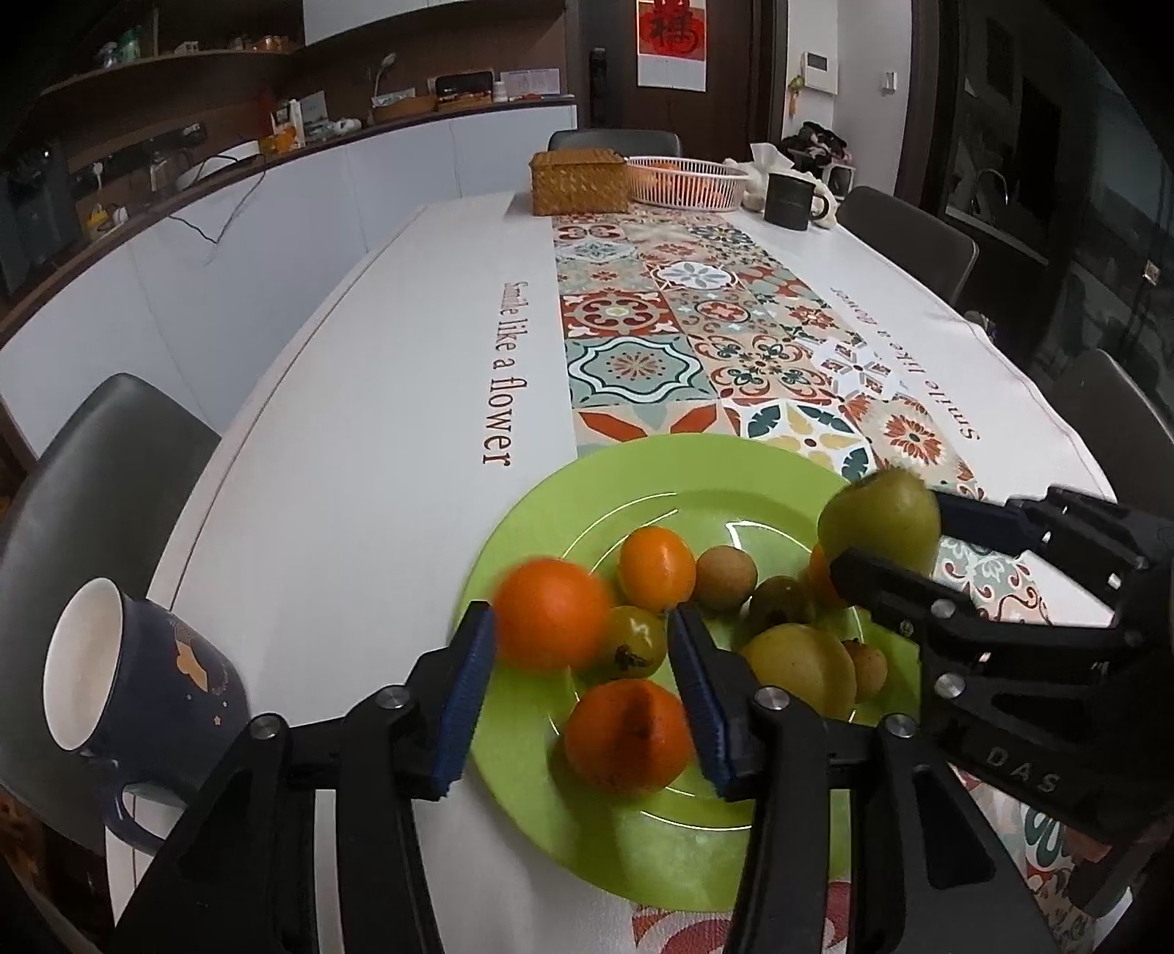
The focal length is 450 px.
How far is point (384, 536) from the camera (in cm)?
22.6
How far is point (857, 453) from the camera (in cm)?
25.7
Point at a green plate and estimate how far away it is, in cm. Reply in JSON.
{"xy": [646, 484], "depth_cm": 22.2}
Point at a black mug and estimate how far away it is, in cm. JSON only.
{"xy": [789, 198], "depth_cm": 59.4}
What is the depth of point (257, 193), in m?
0.746
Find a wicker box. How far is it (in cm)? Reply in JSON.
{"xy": [580, 180], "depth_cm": 59.4}
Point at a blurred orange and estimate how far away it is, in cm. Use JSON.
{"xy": [550, 613], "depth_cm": 14.2}
